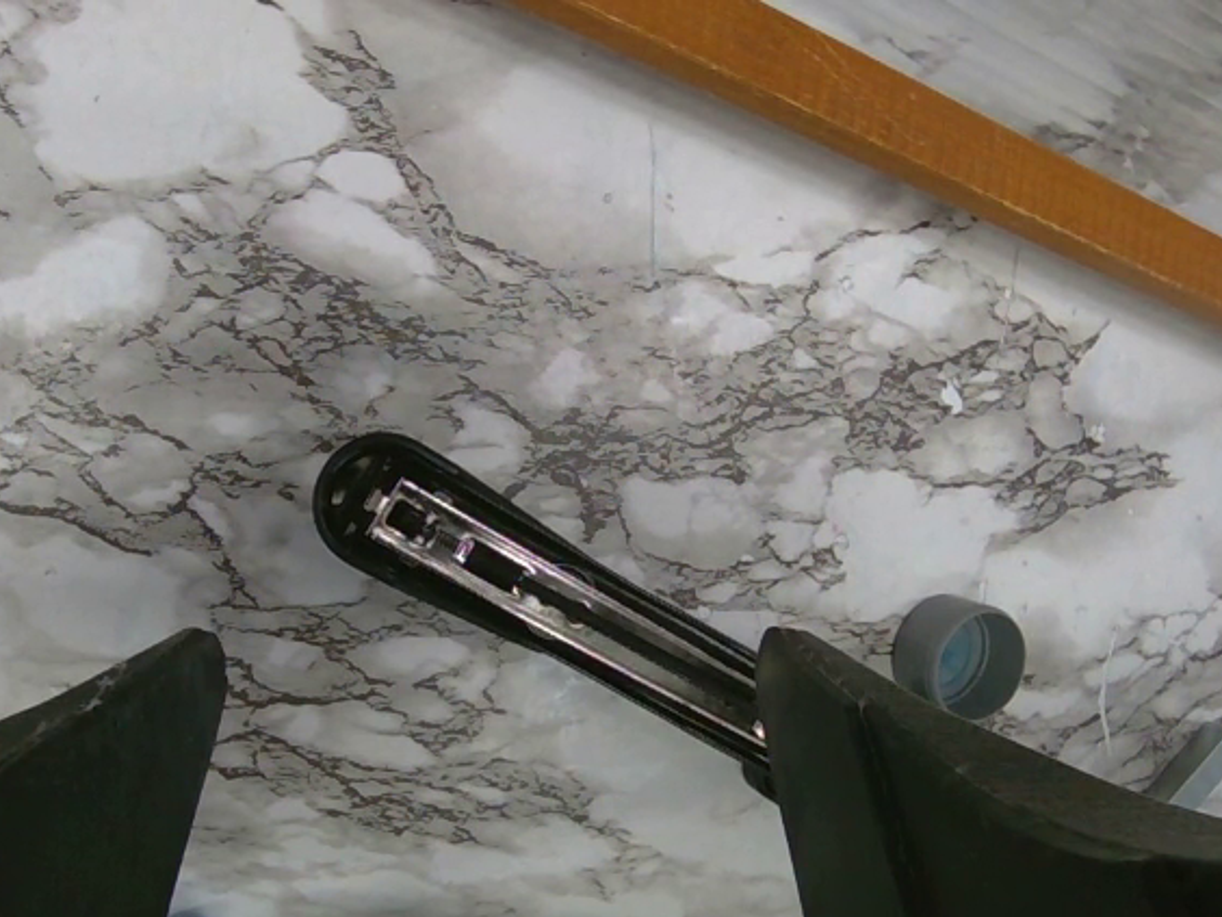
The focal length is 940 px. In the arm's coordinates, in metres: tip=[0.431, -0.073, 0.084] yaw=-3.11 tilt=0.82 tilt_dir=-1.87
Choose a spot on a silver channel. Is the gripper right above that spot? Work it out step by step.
Silver channel: at (445, 551)
Where the gripper would land: (417, 592)
Gap right in the picture ≈ 0.006 m
Gap up in the picture ≈ 0.009 m
Picture right, in the arm's axes = (cos(yaw), sin(yaw)) = (cos(-3.11), sin(-3.11)) = (-1.000, -0.032)
Picture up, in the arm's axes = (-sin(yaw), cos(yaw)) = (0.032, -1.000)
Move = gap right × picture right + gap up × picture up = 0.006 × (-1.000, -0.032) + 0.009 × (0.032, -1.000) = (-0.006, -0.009) m
Target = tip + move = (0.431, -0.073) + (-0.006, -0.009) = (0.425, -0.082) m
Length of the move = √((-0.006)² + (-0.009)²) = 0.011 m
Lined up (within 0.02 m)? 0.011 < 0.02, so yes
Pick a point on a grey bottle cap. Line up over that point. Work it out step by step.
Grey bottle cap: at (960, 649)
Where the gripper would land: (417, 592)
Gap right in the picture ≈ 0.148 m
Gap up in the picture ≈ -0.024 m
Picture right, in the arm's axes = (cos(yaw), sin(yaw)) = (cos(-3.11), sin(-3.11)) = (-1.000, -0.032)
Picture up, in the arm's axes = (-sin(yaw), cos(yaw)) = (0.032, -1.000)
Move = gap right × picture right + gap up × picture up = 0.148 × (-1.000, -0.032) + (-0.024) × (0.032, -1.000) = (-0.149, 0.019) m
Target = tip + move = (0.431, -0.073) + (-0.149, 0.019) = (0.282, -0.054) m
Length of the move = √((-0.149)² + 0.019²) = 0.150 m
Already lined up (within 0.02 m)? 0.150 ≥ 0.02, so no
